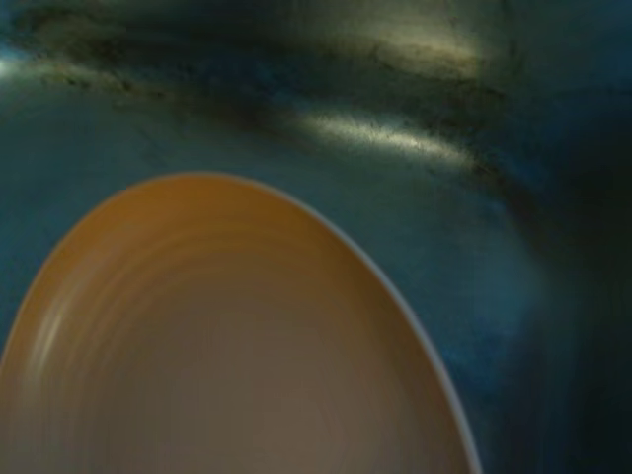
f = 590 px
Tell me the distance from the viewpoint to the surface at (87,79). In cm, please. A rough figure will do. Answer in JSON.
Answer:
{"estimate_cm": 35}
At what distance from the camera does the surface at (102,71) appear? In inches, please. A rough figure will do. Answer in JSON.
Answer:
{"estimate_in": 14}
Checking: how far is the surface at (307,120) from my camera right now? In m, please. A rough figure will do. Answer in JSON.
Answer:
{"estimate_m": 0.33}
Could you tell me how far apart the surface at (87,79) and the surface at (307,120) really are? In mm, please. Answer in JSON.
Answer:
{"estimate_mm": 134}
